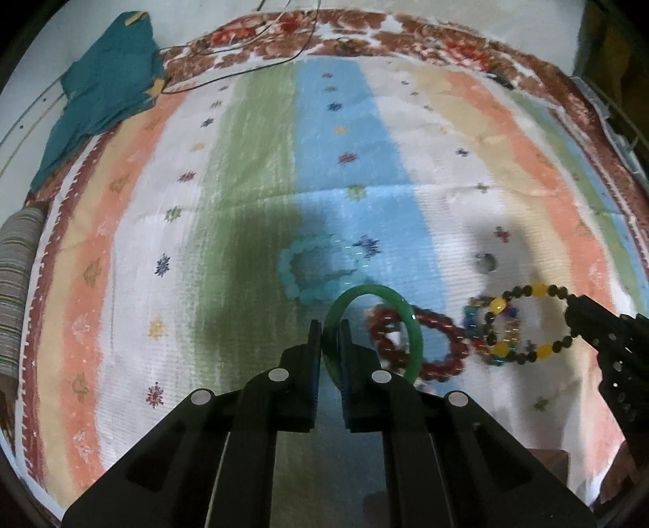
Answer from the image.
the surface at (293, 378) → the surface at (481, 106) length - 51.7 centimeters
real distance the surface at (369, 220) to the surface at (125, 279) - 24.9 centimeters
closest to lens, the surface at (438, 163) or the surface at (125, 279) - the surface at (125, 279)
the surface at (227, 406) to the surface at (438, 163) dist - 28.8 centimeters
lens-to-surface at (293, 378) distance - 7.6 centimeters
larger camera distance the surface at (227, 406) or the surface at (369, 220) - the surface at (369, 220)
farther from viewpoint the surface at (481, 106) vs the surface at (466, 378) - the surface at (481, 106)
